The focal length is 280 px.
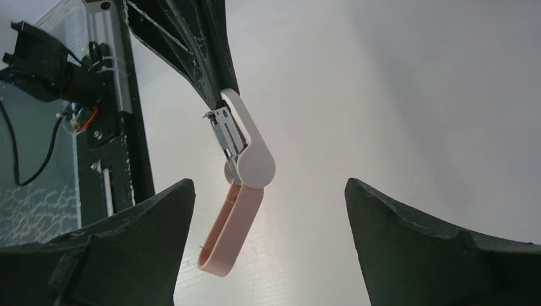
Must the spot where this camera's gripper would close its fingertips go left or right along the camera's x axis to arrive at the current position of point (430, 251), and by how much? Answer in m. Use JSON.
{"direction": "right", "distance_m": 0.043}

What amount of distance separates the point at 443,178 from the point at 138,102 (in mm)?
453

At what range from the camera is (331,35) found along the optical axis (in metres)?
0.336

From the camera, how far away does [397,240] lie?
90 millimetres

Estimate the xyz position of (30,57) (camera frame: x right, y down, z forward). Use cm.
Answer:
(-33.0, -13.0, 36.9)

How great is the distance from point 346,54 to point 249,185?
0.759ft

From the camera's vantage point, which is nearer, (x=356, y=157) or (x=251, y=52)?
(x=356, y=157)

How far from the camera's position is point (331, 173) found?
0.303 m

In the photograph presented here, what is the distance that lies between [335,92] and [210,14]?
198mm

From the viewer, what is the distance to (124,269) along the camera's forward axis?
77 millimetres

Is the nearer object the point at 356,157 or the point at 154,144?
the point at 356,157

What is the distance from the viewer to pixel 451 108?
26.7cm

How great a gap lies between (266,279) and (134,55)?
0.434 metres

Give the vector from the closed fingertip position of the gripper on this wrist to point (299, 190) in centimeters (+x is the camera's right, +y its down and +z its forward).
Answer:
(3.2, 2.5, 16.4)

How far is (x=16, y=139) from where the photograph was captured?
23.05 inches

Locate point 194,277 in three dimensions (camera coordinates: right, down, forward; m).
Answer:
(-0.099, 0.158, 0.347)

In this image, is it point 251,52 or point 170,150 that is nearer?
point 251,52

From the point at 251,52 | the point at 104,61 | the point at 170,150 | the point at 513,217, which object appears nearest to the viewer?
the point at 513,217

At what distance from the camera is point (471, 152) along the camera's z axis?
0.832ft

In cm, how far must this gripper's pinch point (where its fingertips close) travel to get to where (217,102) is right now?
6.2

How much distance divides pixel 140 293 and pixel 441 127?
284 millimetres

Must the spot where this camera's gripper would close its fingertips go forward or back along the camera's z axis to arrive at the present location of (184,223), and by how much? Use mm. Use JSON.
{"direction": "back", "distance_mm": 19}

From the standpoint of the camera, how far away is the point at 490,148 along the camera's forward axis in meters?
0.248

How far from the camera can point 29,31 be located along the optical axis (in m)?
0.370

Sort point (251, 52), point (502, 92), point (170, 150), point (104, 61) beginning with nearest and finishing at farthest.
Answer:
point (502, 92)
point (251, 52)
point (170, 150)
point (104, 61)

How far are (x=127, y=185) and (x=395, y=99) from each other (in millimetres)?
394

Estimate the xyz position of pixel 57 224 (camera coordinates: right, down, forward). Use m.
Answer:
(-0.375, 0.123, 0.472)
